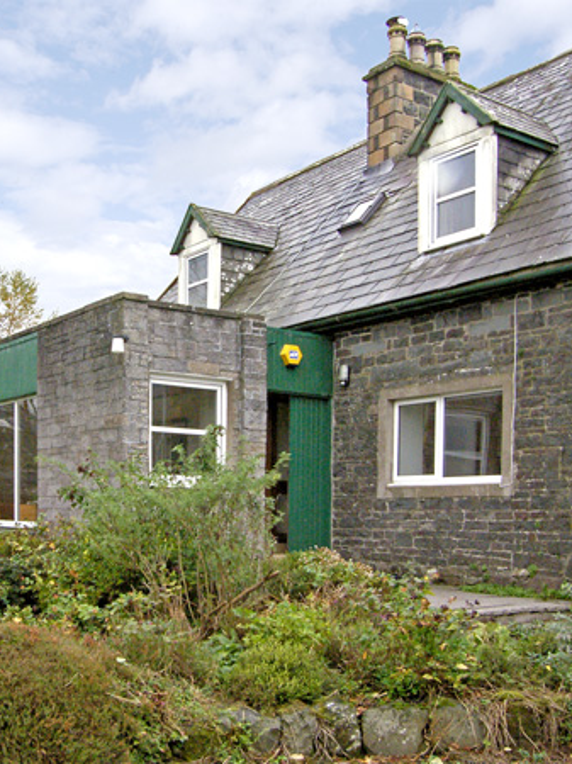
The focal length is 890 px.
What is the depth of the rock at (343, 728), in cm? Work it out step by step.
Opposite edges: (335, 699), (347, 757)
Physical size ≈ 35.9 cm
Size in pixels = sqrt((347 - 335)^2 + (757 - 699)^2) = 59 px
Depth = focal length * physical size / size in pixels = 890 * 35.9 / 59 = 541.5 cm
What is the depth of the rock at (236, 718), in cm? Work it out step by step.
Opposite edges: (217, 723), (260, 714)
Physical size ≈ 25.9 cm
Size in pixels = sqrt((260 - 217)^2 + (723 - 714)^2) = 44 px
Depth = focal length * physical size / size in pixels = 890 * 25.9 / 44 = 523.9 cm
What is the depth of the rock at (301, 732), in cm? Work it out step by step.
Opposite edges: (303, 708), (303, 756)
Physical size ≈ 28.3 cm
Size in pixels = 756 - 708 = 48 px
Depth = focal length * physical size / size in pixels = 890 * 28.3 / 48 = 524.7 cm
